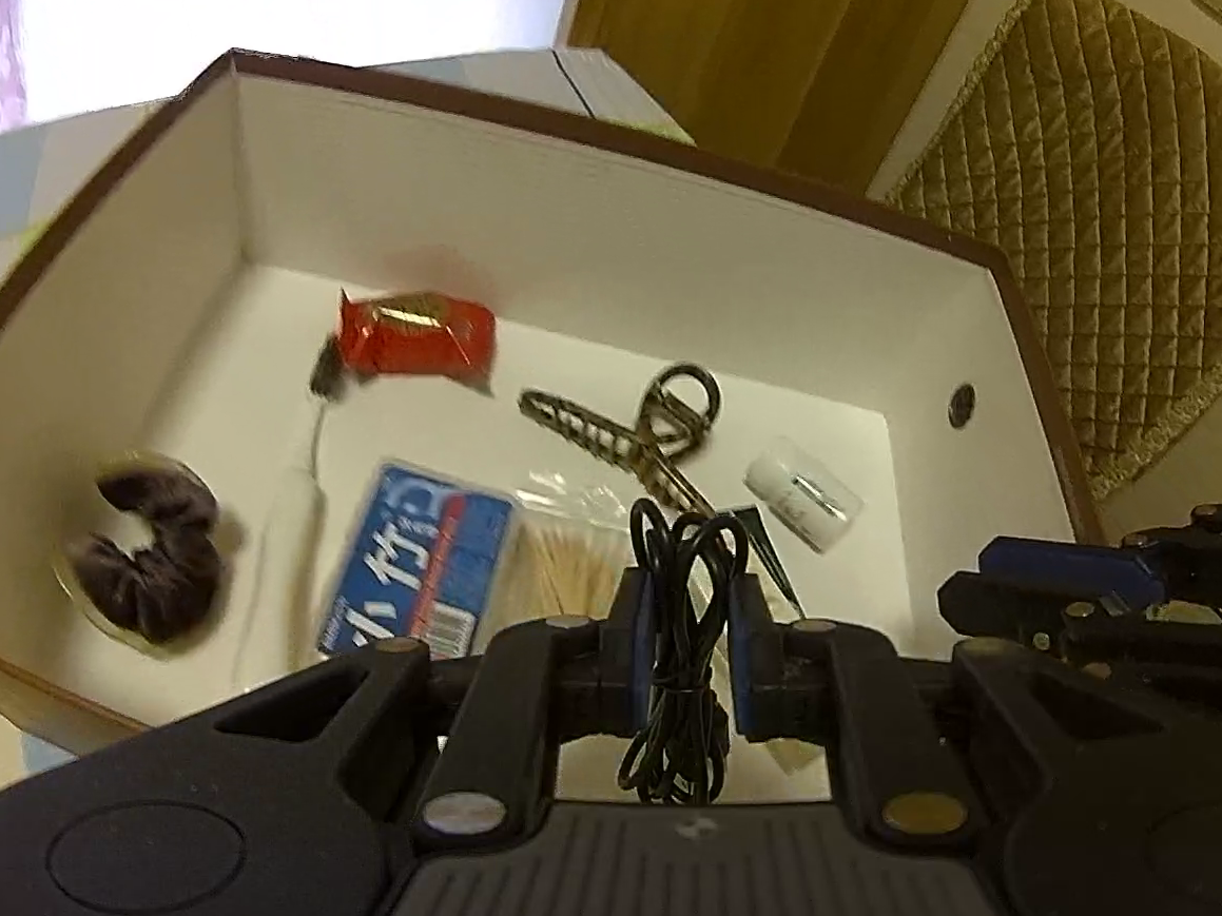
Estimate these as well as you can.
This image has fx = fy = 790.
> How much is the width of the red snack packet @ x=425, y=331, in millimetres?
My estimate is 34 millimetres.
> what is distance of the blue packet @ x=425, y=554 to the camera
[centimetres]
It's roughly 24 centimetres from the lens.
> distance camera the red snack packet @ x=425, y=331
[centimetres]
Roughly 31 centimetres from the viewpoint.
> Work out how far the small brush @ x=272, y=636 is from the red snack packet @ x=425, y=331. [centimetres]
approx 14 centimetres
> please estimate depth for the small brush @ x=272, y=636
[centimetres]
Roughly 23 centimetres from the viewpoint.
